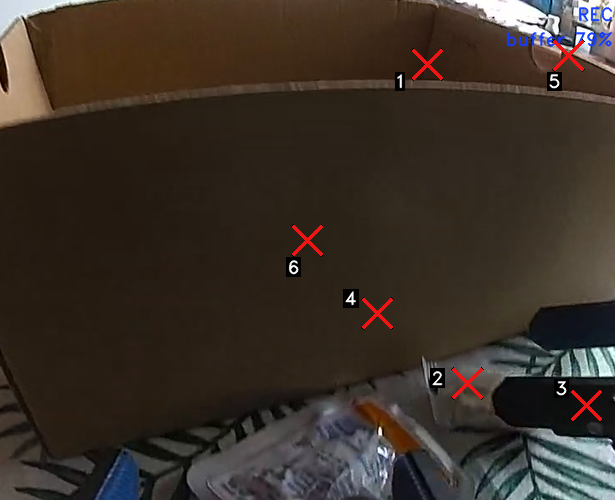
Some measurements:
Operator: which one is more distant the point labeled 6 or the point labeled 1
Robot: Of the pair the point labeled 6 and the point labeled 1, the one farther out is the point labeled 1.
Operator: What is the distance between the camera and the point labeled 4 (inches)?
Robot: The distance from the camera to the point labeled 4 is 7.0 inches.
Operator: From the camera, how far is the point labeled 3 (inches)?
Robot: The camera sees the point labeled 3 at a depth of 5.3 inches.
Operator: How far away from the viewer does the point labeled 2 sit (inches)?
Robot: As far as I can tell, the point labeled 2 is 7.5 inches from the camera.
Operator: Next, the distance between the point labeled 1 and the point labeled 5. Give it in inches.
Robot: A straight line from the point labeled 1 to the point labeled 5 would be 5.4 inches long.
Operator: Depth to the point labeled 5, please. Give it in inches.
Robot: The point labeled 5 sits 10.6 inches from the camera.
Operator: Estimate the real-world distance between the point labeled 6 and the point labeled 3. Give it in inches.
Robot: The point labeled 6 and the point labeled 3 sit about 3.8 inches from each other.
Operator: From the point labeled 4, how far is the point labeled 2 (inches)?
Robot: Straight-line distance, the point labeled 4 to the point labeled 2: 2.0 inches.
